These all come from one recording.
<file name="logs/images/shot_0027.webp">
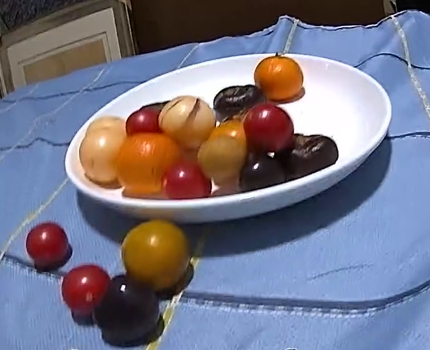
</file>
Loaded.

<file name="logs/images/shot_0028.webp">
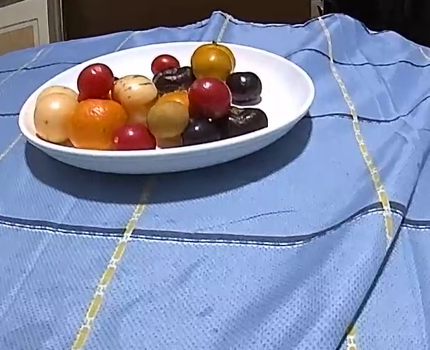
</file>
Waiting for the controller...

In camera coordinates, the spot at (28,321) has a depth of 183 mm.
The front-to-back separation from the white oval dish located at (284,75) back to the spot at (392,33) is 220 mm.
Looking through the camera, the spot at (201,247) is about 224 mm away.
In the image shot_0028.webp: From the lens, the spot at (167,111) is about 266 mm away.
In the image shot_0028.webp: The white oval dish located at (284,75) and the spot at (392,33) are 351 mm apart.
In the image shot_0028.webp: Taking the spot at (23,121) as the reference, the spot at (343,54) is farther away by 203 mm.
